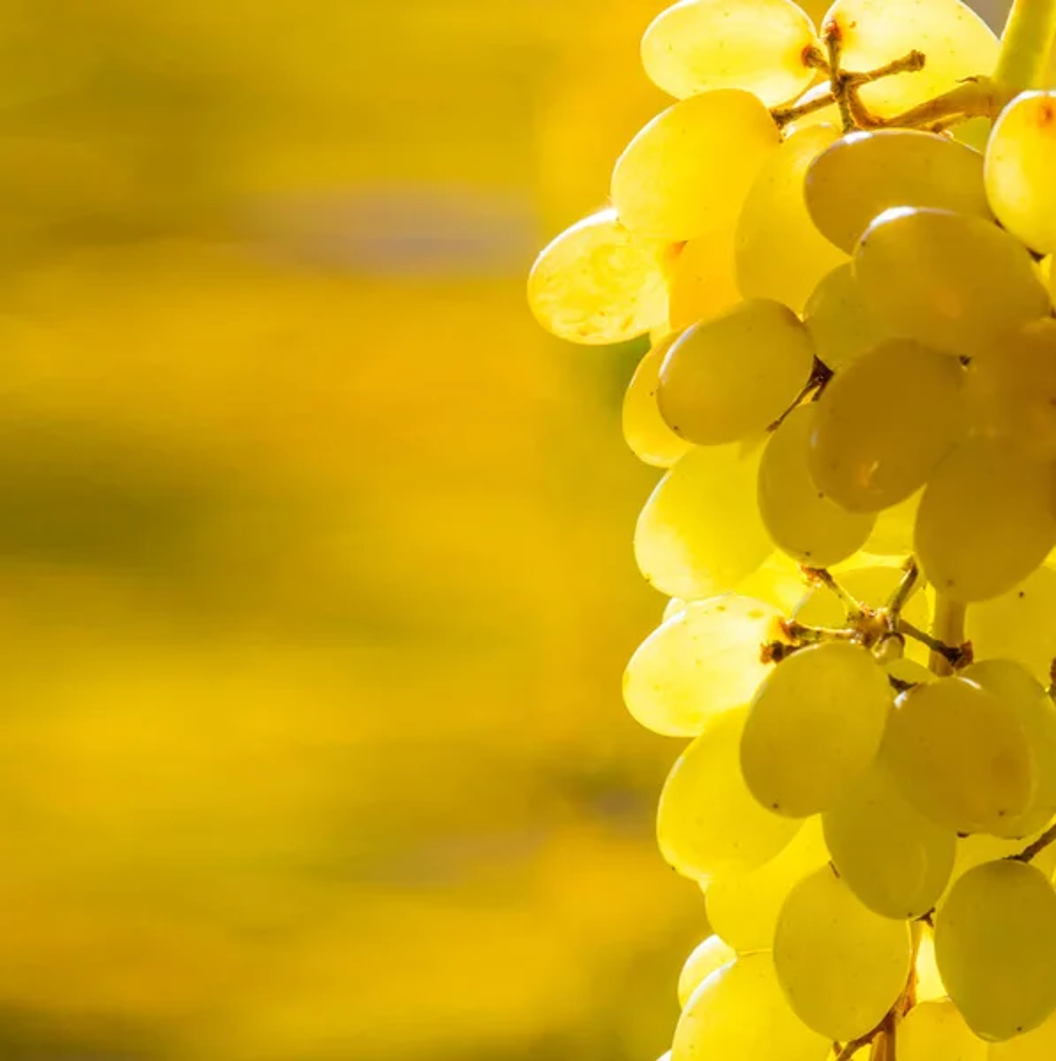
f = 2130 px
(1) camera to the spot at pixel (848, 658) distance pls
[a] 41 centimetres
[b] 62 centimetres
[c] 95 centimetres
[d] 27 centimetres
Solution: [d] 27 centimetres
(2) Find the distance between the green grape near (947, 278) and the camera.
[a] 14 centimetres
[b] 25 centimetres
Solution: [b] 25 centimetres
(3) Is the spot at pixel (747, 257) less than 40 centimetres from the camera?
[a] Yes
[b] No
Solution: [a] Yes
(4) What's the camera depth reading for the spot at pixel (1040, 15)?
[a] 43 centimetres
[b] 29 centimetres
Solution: [b] 29 centimetres
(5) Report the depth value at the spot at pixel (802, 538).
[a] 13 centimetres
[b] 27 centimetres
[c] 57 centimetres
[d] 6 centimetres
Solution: [b] 27 centimetres
